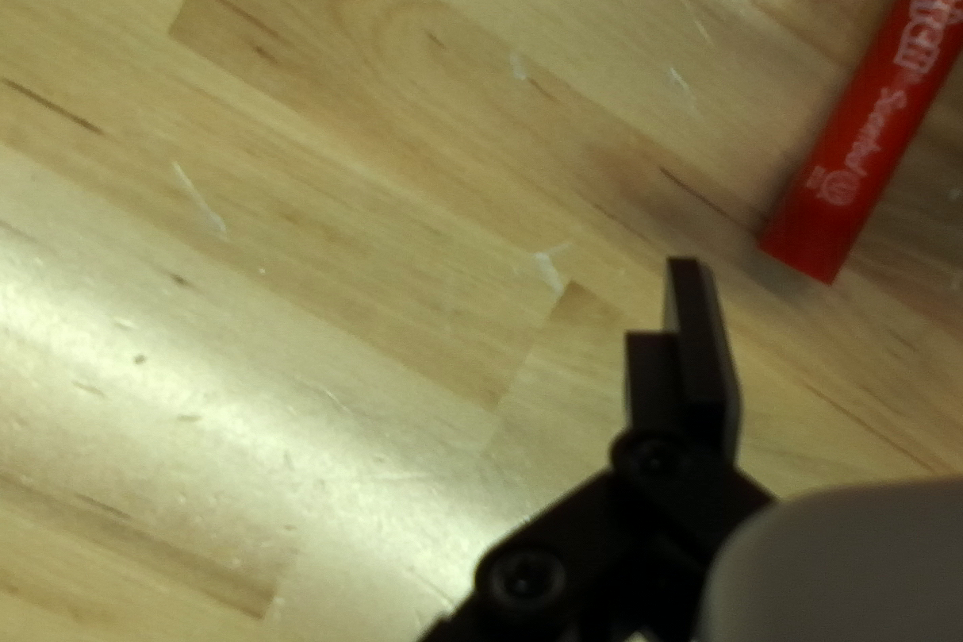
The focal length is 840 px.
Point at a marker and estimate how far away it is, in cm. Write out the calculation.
Pixel: (902, 91)
Edge pixels: (867, 50), (938, 90)
Span in pixels = sqrt((938 - 867)^2 + (90 - 50)^2) = 81 px
Actual span: about 1.7 cm
Depth = focal length * actual span / span in pixels = 840 * 1.7 / 81 = 17.6 cm
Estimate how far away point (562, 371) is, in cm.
19.2
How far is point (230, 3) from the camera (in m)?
0.17
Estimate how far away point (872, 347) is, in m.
0.20
